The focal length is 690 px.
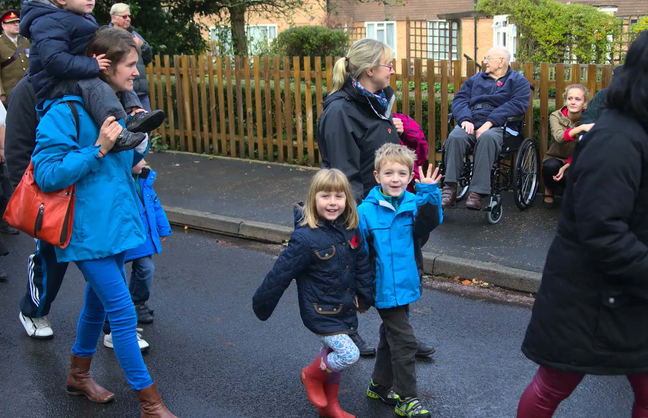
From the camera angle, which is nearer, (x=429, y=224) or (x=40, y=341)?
(x=429, y=224)

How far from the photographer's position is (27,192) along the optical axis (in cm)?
336

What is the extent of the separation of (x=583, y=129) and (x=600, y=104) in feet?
12.8

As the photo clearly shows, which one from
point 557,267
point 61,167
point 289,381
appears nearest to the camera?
point 557,267

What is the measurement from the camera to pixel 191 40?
543 inches

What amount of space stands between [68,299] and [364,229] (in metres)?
2.86

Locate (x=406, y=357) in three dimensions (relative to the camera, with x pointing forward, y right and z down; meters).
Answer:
(3.41, 0.41, 0.74)

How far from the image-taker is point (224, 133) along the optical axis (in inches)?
399

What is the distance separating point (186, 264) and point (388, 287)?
3.09 metres

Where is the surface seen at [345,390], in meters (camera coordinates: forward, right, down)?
(3.82, 0.12, 1.01)

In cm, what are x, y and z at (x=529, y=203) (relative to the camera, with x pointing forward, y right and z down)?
(707, 212, -5)

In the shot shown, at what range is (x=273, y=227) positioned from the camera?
6.76 metres

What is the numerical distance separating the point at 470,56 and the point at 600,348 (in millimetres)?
21396

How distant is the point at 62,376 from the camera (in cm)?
407

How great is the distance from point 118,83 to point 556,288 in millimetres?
2247

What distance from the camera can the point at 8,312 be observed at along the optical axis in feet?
16.4

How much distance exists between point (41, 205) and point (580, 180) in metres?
2.43

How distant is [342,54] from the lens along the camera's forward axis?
563 inches

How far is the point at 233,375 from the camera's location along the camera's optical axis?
402 cm

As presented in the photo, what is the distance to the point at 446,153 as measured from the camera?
6766 mm

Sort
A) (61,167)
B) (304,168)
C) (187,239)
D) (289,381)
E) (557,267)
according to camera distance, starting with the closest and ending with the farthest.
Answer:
(557,267)
(61,167)
(289,381)
(187,239)
(304,168)

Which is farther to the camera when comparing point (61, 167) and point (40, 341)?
point (40, 341)

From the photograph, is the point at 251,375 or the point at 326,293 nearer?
the point at 326,293
